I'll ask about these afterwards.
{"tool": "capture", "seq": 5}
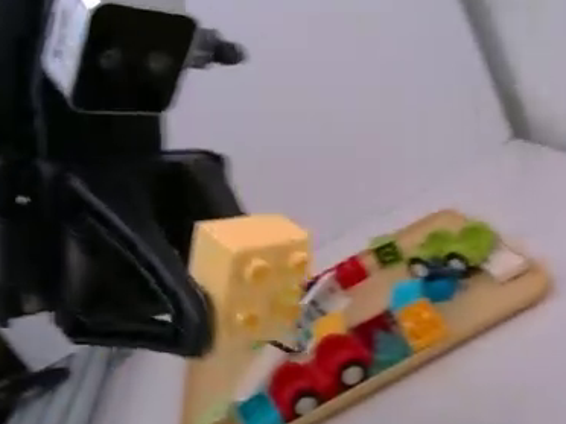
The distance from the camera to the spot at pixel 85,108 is 219mm.
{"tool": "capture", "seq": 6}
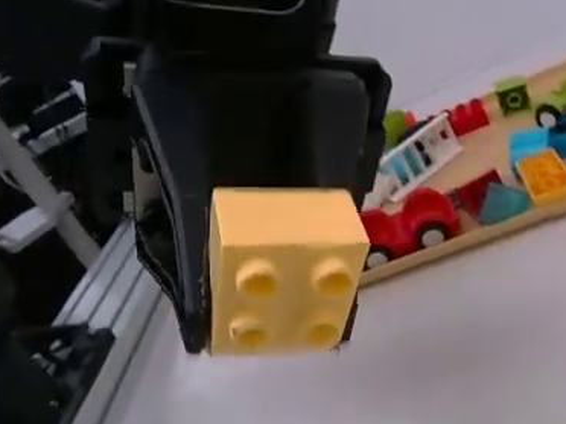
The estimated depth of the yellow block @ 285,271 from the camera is 124mm.
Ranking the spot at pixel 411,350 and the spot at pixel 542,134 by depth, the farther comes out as the spot at pixel 542,134.
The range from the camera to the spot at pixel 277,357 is 457mm.
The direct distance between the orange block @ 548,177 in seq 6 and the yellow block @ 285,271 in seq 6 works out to 373mm.
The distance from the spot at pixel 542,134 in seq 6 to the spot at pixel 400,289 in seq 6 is 176mm.
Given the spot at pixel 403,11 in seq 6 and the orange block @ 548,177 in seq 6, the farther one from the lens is the spot at pixel 403,11 in seq 6.
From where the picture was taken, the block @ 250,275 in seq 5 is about 181mm away.
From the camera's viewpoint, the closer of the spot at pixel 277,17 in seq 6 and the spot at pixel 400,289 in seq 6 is the spot at pixel 277,17 in seq 6.
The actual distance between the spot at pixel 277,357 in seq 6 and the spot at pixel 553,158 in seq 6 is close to 265mm.
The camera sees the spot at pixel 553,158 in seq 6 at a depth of 455mm.
